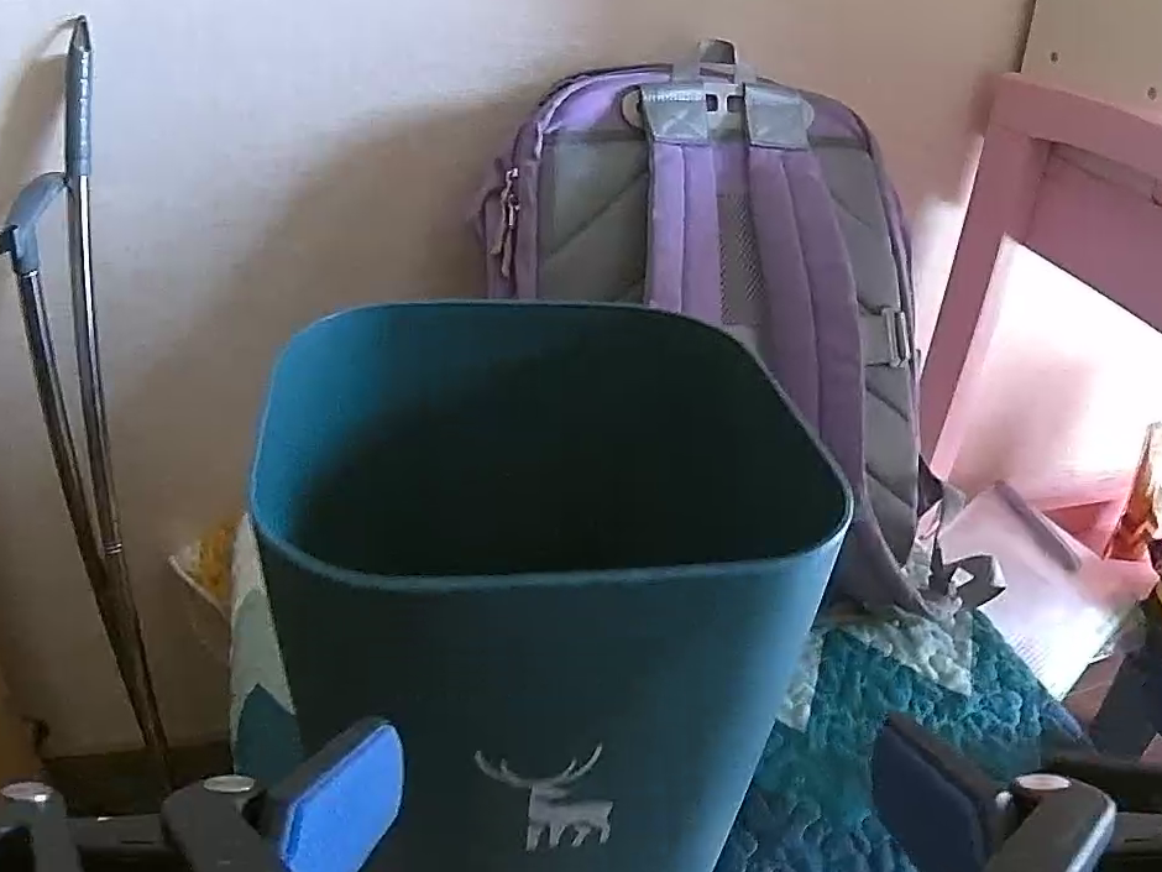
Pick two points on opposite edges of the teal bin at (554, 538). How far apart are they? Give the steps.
True size ≈ 18.5 cm
Opposite edges: (279, 636), (804, 636)
Apparent size = 804 - 279 = 525 px
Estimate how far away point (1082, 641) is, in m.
0.900
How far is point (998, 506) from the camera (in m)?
1.051
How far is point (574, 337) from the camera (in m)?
0.469
